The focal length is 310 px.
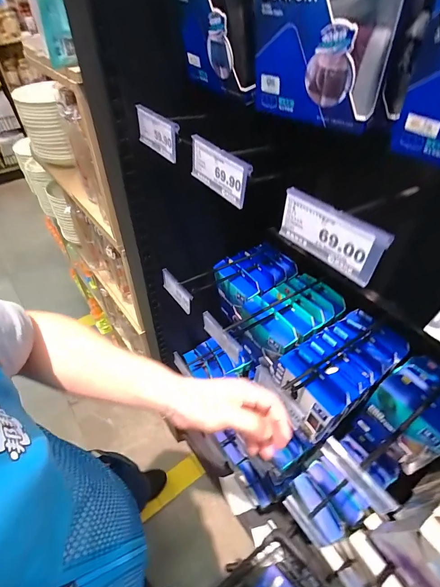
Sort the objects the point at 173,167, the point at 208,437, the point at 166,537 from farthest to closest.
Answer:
the point at 166,537, the point at 208,437, the point at 173,167

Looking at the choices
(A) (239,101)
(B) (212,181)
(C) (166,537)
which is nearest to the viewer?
(B) (212,181)

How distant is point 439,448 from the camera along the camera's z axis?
0.497 meters

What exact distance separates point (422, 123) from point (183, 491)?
1310 millimetres

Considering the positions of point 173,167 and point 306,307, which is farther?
point 306,307

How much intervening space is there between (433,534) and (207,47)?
68.0 centimetres

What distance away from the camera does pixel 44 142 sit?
33.31 inches

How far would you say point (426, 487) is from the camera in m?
0.555

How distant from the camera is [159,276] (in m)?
0.664

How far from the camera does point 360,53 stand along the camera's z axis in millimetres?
296

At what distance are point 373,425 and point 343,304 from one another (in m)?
0.253

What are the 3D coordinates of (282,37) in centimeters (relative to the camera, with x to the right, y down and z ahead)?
(6.0, -24.7, 32.4)

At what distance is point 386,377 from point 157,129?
21.43 inches

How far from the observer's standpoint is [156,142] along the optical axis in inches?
17.41

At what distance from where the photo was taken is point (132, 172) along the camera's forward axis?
19.87 inches

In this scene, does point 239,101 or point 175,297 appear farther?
point 175,297

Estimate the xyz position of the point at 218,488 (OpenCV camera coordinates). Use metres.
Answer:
(-0.008, 0.759, 1.155)

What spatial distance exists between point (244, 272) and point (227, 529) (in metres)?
0.960

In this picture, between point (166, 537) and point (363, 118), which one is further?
point (166, 537)

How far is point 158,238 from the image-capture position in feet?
1.954

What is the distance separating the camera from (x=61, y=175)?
3.003ft

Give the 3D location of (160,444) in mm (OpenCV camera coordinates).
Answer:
(-255, 649, 1273)

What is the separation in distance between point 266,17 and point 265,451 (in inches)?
18.54
